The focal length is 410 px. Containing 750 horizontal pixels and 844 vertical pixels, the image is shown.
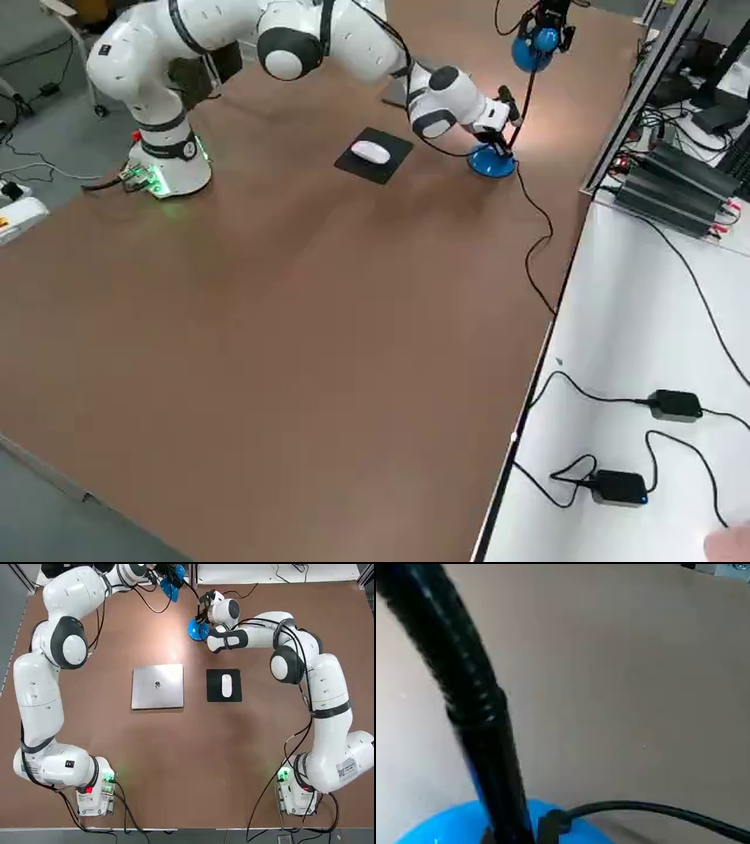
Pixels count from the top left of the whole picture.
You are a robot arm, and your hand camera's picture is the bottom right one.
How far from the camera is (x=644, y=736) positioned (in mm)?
225

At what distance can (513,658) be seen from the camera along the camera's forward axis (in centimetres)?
26.8

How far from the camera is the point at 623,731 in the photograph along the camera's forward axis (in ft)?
0.750

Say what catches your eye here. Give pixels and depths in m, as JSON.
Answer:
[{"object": "black gooseneck stem", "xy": [425, 625], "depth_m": 0.060}]

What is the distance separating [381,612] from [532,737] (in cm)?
17.5

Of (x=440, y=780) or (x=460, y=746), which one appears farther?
(x=440, y=780)

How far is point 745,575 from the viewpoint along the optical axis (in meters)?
0.285

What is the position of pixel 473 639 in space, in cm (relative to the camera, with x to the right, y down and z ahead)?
(-1.5, -1.1, 6.6)

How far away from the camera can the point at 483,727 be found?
0.247ft

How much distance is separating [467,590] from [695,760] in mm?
213

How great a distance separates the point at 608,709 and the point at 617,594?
0.100m

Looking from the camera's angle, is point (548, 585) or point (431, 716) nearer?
point (431, 716)

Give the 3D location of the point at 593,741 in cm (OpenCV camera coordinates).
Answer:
(1.7, 2.1, 22.7)

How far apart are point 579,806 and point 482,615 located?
0.165m

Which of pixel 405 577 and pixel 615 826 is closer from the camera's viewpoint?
pixel 405 577

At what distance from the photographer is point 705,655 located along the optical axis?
0.252m

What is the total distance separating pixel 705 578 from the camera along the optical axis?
29.0 cm

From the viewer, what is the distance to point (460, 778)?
222 mm
